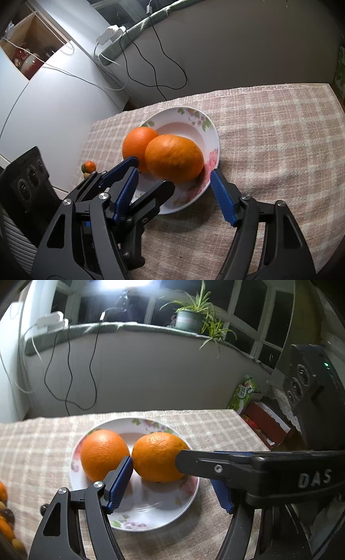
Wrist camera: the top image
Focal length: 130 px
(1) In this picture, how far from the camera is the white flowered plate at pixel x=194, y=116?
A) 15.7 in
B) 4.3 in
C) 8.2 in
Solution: C) 8.2 in
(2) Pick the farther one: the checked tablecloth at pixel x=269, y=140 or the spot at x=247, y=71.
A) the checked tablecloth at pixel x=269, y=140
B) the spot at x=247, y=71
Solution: B) the spot at x=247, y=71
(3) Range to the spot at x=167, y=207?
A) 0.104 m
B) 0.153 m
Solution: B) 0.153 m
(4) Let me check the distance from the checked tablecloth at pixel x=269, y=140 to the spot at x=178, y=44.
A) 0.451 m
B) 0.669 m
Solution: A) 0.451 m
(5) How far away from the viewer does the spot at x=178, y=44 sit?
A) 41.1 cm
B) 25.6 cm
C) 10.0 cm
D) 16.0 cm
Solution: A) 41.1 cm
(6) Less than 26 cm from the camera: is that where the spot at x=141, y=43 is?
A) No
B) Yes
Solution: A) No
